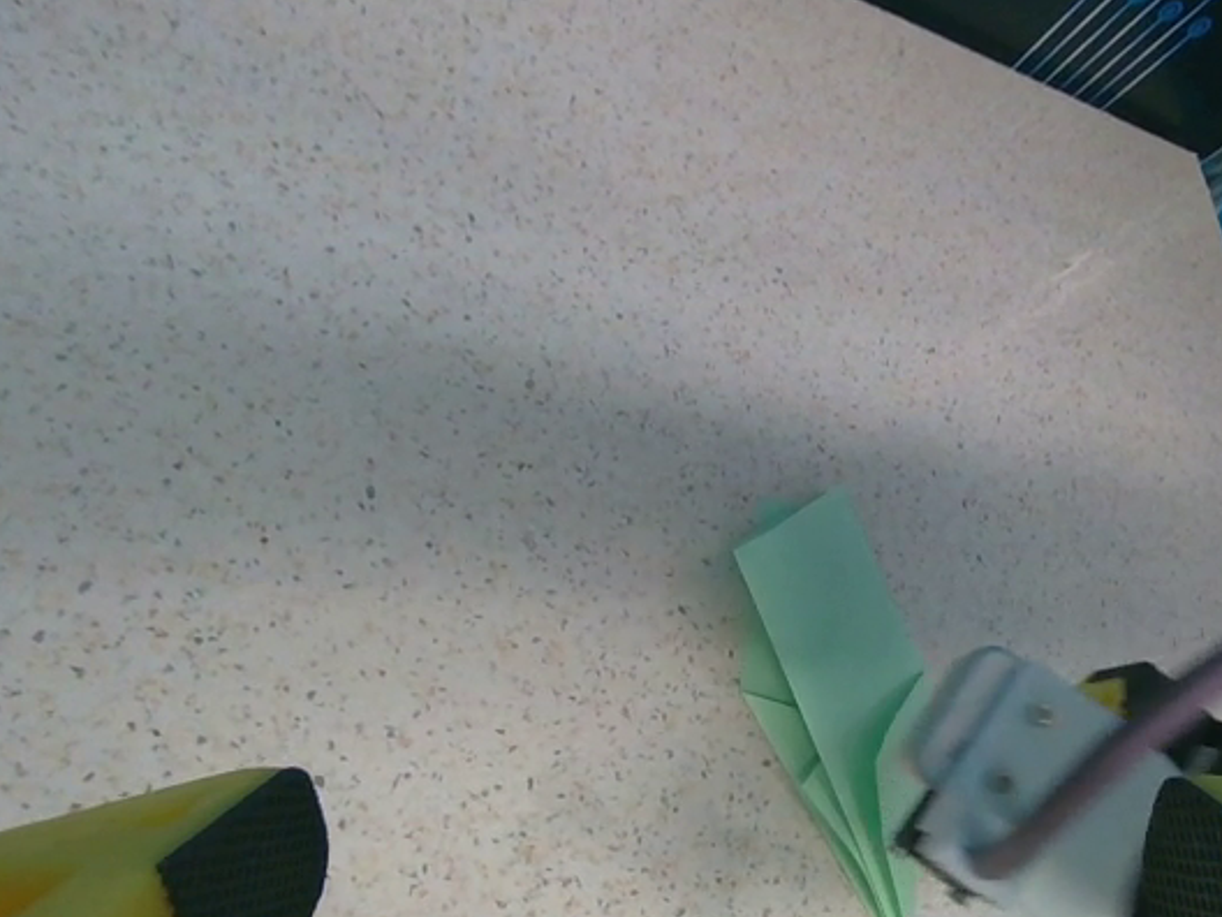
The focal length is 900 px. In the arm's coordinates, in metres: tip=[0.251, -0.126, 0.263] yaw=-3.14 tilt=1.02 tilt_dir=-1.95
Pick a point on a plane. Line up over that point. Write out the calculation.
Plane: pixel (832, 649)
Where the gripper would land: (331, 876)
Offset right in the image ≈ 0.202 m
Offset up in the image ≈ 0.104 m
Image right, in the arm's axes = (cos(yaw), sin(yaw)) = (cos(-3.14), sin(-3.14)) = (-1.000, -0.002)
Image up, in the arm's axes = (-sin(yaw), cos(yaw)) = (0.002, -1.000)
Move = offset right × image right + offset up × image up = 0.202 × (-1.000, -0.002) + 0.104 × (0.002, -1.000) = (-0.202, -0.104) m
Goal = tip + move = (0.251, -0.126) + (-0.202, -0.104) = (0.049, -0.230) m
Distance to move = √((-0.202)² + (-0.104)²) = 0.227 m
Lined up already (within 0.02 m)? 0.227 ≥ 0.02, so no
